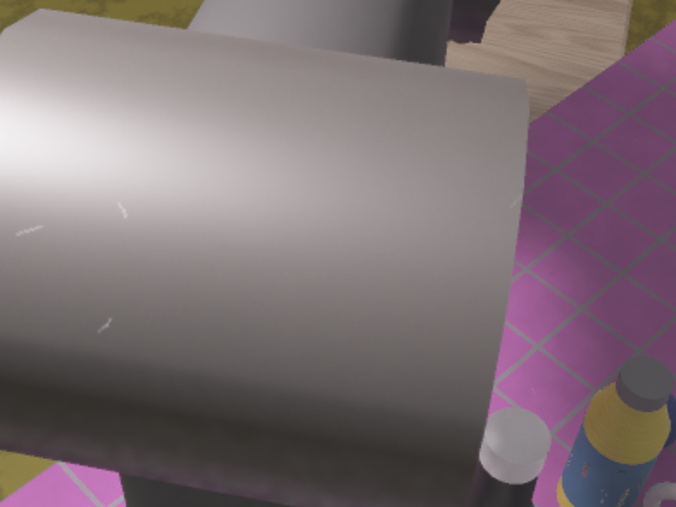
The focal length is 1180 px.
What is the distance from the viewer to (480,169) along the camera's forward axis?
0.23 m

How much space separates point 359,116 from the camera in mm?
232

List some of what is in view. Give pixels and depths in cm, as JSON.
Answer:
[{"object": "bottle", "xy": [616, 445], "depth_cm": 70.4}]

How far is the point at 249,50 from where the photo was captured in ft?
0.82

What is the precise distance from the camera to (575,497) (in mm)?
761

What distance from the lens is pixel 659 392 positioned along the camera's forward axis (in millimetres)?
682

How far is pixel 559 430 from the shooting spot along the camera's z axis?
822 mm

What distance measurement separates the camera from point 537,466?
21.19 inches
